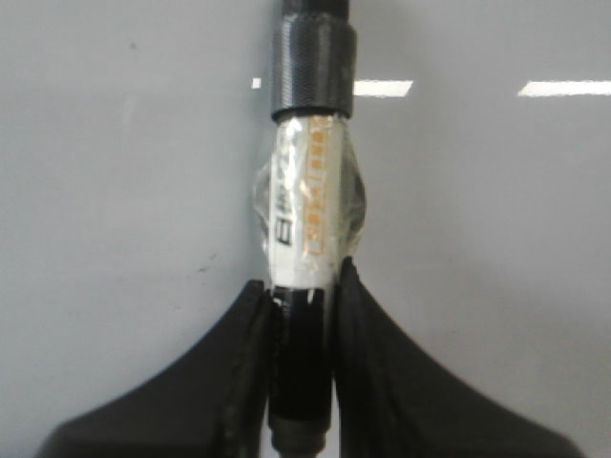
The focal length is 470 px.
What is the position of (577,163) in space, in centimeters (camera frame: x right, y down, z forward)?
(8.7, -1.4, 15.1)

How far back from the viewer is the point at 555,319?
16.0 cm

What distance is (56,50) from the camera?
0.12m

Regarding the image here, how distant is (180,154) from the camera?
0.13 m

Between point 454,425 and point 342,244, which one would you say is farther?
point 342,244

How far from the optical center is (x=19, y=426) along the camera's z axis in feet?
0.44

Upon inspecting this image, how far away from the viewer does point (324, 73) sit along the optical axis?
0.360ft

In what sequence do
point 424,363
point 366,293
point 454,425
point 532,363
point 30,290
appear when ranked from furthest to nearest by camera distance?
point 532,363, point 30,290, point 366,293, point 424,363, point 454,425

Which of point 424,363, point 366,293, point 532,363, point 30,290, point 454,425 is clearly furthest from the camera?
point 532,363

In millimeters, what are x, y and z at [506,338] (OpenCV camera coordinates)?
(67, 44, 158)

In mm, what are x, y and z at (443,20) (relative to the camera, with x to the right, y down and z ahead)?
(39, -54, 135)

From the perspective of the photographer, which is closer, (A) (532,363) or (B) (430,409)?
(B) (430,409)

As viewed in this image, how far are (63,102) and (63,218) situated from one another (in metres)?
0.03

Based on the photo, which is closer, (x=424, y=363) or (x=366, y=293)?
(x=424, y=363)

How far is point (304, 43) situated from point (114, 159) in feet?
0.19

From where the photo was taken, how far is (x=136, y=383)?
0.451 feet

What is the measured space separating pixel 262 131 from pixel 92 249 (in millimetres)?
57

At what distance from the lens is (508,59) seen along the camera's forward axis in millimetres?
141

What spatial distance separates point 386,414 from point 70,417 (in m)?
0.11

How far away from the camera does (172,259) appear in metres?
0.13

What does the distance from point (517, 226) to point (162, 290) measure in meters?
0.11

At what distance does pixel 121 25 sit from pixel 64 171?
0.134ft

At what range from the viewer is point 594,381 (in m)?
0.17
